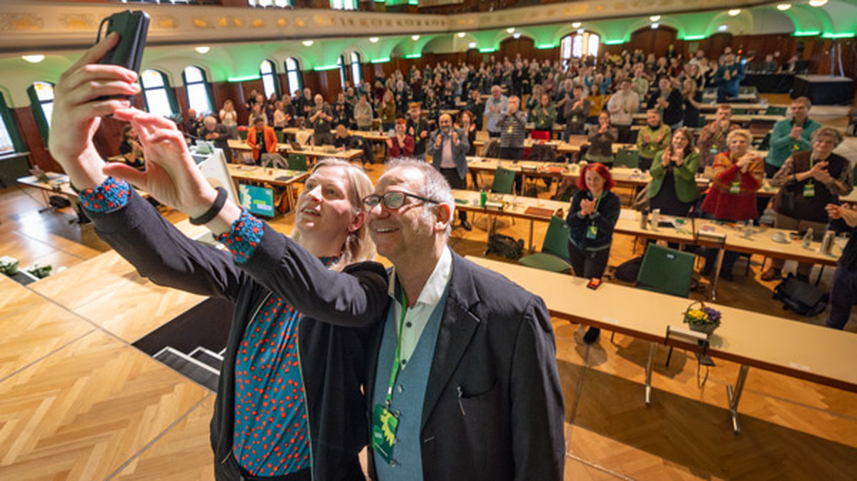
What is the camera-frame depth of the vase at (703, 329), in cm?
291.4
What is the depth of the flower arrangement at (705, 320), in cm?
293.4
